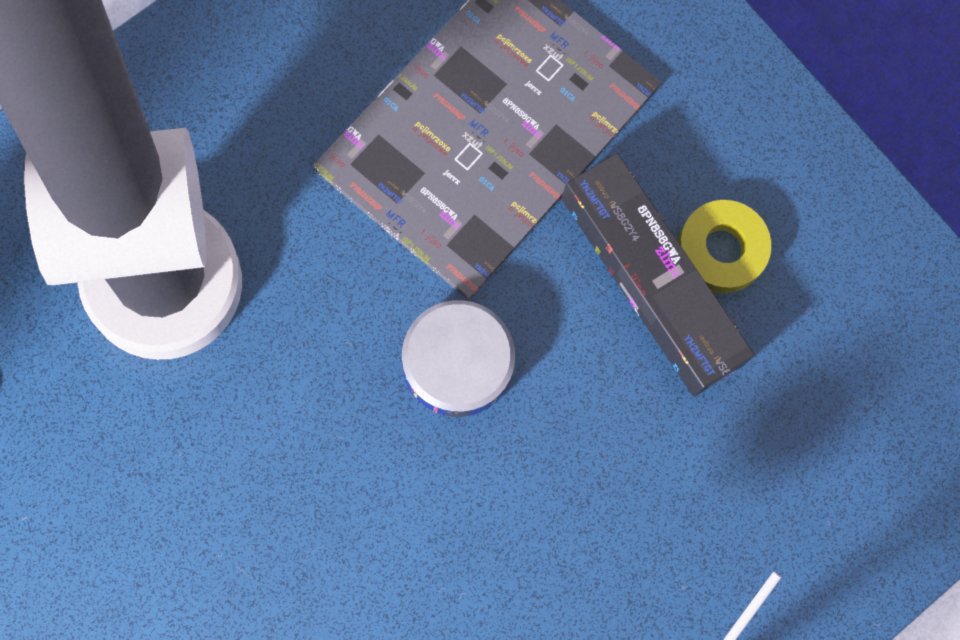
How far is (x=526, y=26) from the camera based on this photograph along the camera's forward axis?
49.43 inches

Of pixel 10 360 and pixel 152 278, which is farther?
pixel 10 360

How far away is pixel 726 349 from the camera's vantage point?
1.169m

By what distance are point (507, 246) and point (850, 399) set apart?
11.45 inches

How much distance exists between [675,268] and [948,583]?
31.5 cm

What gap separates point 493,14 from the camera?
125.7cm

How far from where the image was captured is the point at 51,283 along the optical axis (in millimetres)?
995

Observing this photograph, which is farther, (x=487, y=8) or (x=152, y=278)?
(x=487, y=8)

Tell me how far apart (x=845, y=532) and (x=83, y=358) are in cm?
59.4

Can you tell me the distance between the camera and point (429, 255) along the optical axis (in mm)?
1208

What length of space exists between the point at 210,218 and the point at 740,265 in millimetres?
408

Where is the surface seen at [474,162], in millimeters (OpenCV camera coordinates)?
(-4, -124, 1227)

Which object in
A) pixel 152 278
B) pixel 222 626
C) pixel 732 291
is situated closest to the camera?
pixel 152 278

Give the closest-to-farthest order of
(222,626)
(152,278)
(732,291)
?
1. (152,278)
2. (222,626)
3. (732,291)

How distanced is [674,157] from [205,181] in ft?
1.221

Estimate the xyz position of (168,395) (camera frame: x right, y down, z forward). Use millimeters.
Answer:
(-236, 57, 1183)

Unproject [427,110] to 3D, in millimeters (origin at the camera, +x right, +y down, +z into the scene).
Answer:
(-42, -166, 1235)

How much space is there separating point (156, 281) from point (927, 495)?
23.61 inches

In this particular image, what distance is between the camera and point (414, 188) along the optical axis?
48.02 inches

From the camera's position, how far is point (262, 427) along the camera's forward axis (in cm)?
118.1

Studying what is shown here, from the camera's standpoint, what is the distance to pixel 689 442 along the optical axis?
119.4 centimetres

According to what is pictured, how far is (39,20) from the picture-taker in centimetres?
73.5

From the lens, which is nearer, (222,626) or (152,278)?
(152,278)
